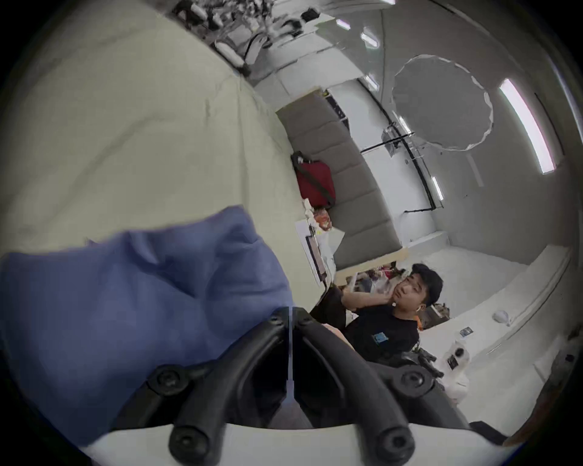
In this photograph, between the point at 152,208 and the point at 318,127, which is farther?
the point at 318,127

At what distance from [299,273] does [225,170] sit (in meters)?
0.30

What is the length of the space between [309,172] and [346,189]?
0.21 metres

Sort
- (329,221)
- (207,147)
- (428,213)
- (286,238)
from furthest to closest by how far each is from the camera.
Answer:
(428,213)
(329,221)
(286,238)
(207,147)

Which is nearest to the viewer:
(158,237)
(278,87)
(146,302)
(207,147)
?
(146,302)

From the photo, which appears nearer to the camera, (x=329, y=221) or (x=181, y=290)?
(x=181, y=290)

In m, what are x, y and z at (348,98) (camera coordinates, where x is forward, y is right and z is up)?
(5.386, 2.319, 5.540)

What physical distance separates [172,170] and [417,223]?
25.043ft

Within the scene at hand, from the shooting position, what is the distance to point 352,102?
5.36m

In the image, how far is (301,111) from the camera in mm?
922

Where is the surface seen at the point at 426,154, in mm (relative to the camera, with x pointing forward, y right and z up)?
(4628, 4932, 2911)

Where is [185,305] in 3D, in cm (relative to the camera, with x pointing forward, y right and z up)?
(13.8, -10.3, -7.0)

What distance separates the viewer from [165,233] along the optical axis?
0.14 meters

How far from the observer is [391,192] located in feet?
18.83

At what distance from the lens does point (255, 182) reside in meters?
0.39

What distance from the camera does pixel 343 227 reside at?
82.5 cm

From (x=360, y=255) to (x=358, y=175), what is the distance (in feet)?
1.32

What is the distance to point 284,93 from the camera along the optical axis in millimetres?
2149

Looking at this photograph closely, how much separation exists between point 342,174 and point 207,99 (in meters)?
0.70

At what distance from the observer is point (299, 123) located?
36.36 inches

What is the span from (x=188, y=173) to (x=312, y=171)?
649mm

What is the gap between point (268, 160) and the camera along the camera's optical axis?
524 mm

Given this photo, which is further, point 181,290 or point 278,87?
point 278,87
